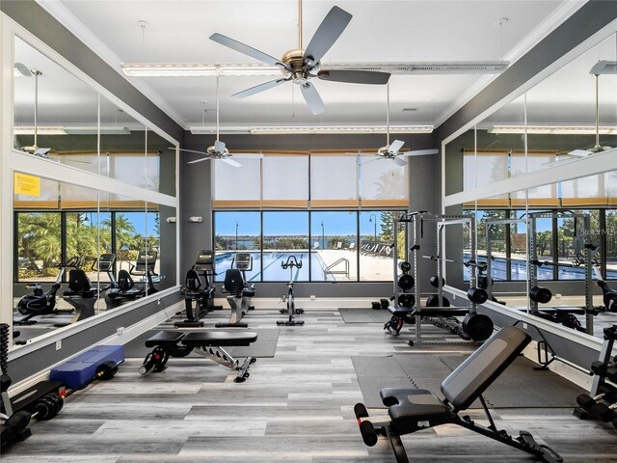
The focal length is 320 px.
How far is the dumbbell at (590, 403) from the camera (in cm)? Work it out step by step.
Edges: (576, 398), (601, 398)
Actual size ≈ 21.9 cm
Size in pixels = 601 − 576 = 25 px
Depth = focal length × actual size / size in pixels = 320 × 21.9 / 25 = 280.3 cm
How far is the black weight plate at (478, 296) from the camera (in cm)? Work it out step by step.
Edges: (467, 295), (488, 295)
Actual size ≈ 29.2 cm
Size in pixels = 488 − 467 = 21 px
Depth = focal length × actual size / size in pixels = 320 × 29.2 / 21 = 445.0 cm
